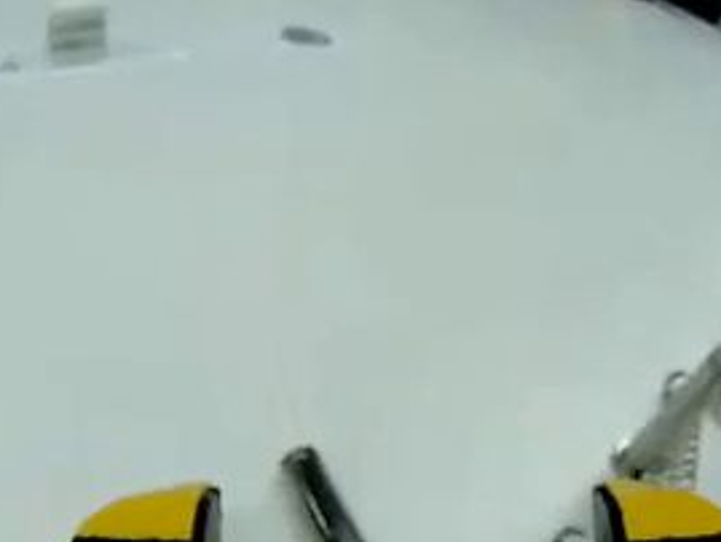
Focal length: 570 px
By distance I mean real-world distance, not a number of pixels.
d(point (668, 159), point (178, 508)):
41.8 centimeters
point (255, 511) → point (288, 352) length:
5.6 centimeters
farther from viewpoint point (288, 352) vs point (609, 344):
point (609, 344)
